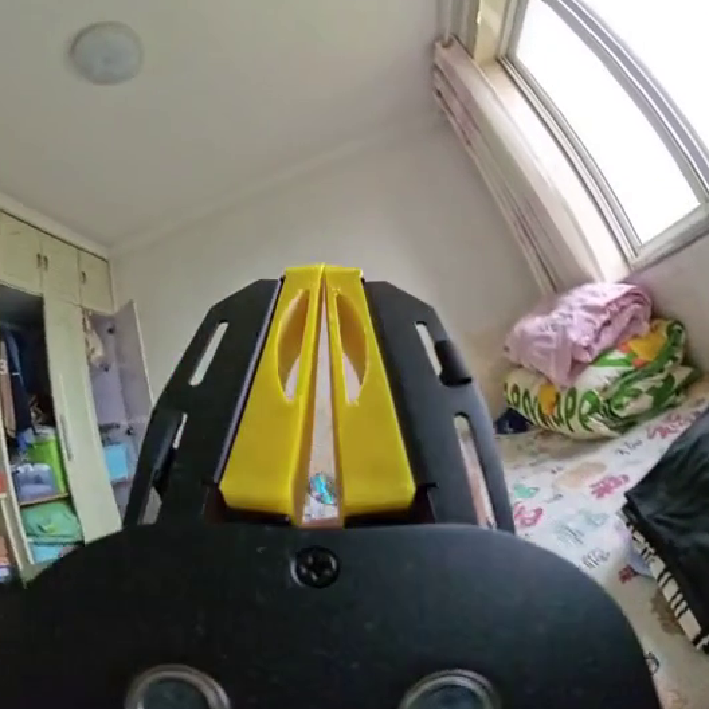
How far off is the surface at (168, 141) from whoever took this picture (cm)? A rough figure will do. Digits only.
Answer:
291
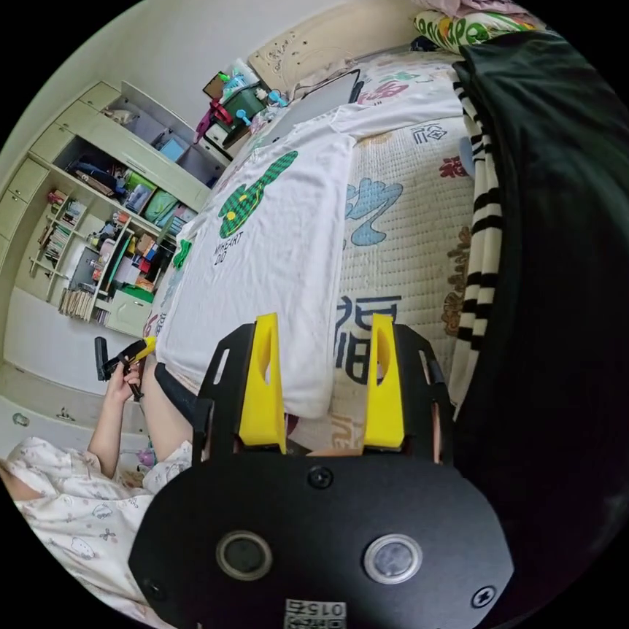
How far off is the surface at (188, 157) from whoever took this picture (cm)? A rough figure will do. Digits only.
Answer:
286
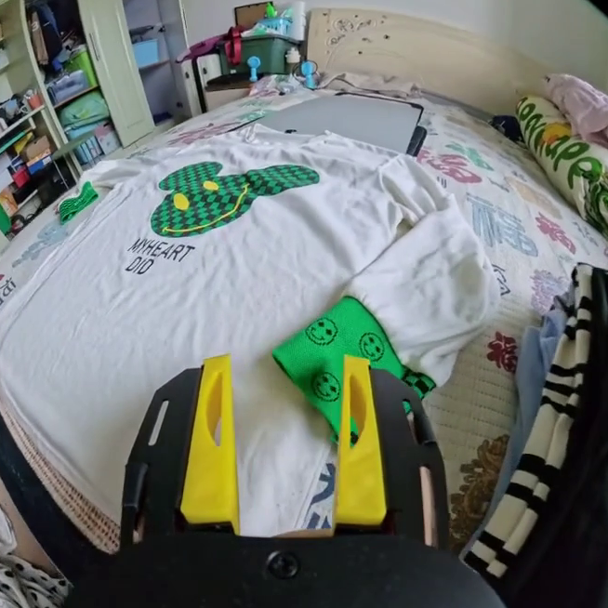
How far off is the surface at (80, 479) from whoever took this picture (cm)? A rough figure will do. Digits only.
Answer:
21
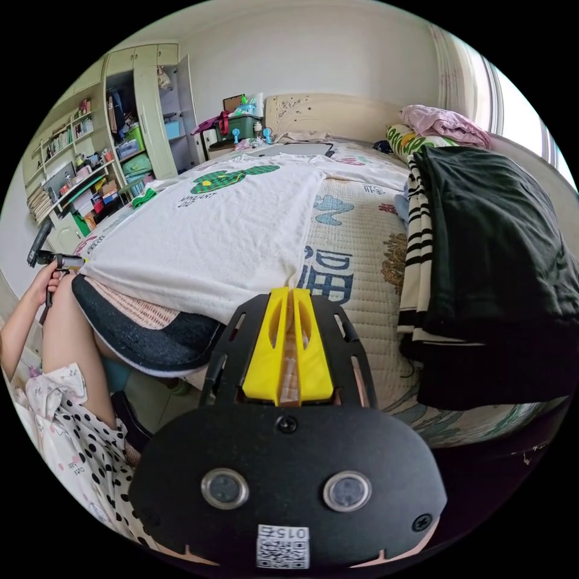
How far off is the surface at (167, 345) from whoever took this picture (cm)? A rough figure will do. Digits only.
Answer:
18
